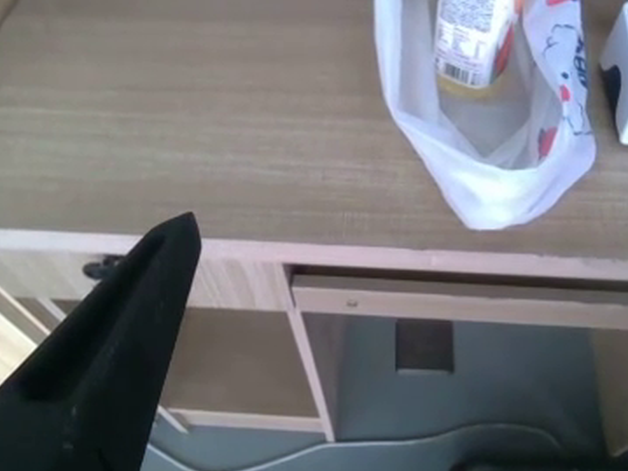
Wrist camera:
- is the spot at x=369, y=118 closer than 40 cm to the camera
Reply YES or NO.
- NO
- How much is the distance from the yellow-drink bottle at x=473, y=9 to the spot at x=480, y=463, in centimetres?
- The segment joining the yellow-drink bottle at x=473, y=9 and the spot at x=480, y=463 has a length of 84.8 cm.
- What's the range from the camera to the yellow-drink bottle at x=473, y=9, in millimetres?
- From the viewpoint of this photo, the yellow-drink bottle at x=473, y=9 is 463 mm away.
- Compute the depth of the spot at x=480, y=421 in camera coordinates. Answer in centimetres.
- The depth of the spot at x=480, y=421 is 107.8 cm.
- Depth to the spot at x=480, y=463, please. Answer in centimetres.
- The depth of the spot at x=480, y=463 is 103.2 cm.
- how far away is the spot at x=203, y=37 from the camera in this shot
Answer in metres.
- Along the camera's viewing axis, the spot at x=203, y=37 is 0.614 m out.
